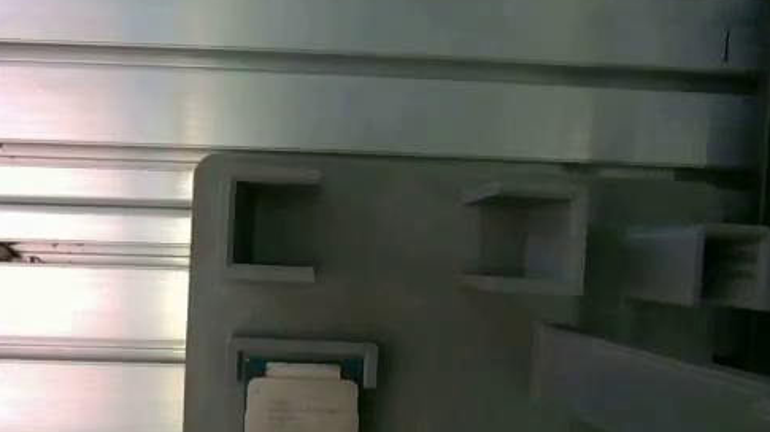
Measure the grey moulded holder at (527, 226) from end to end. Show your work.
Actual span ≈ 3.8 cm
Edge pixels: (524, 292), (526, 183)
Span in the image = √((526 − 524)² + (292 − 183)²) = 109 px
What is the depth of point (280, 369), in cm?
24.0
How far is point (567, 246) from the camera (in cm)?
21.8
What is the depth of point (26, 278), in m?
0.255
